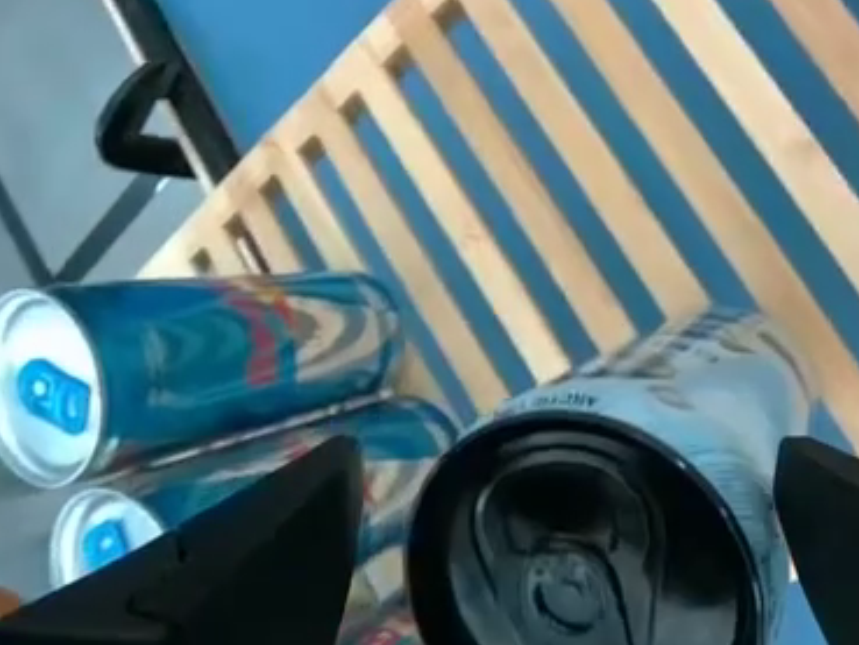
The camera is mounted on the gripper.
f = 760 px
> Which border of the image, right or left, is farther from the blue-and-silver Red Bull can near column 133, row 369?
right
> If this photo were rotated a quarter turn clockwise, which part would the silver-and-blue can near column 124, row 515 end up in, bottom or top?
top
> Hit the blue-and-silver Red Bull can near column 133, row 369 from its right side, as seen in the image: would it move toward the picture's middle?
no
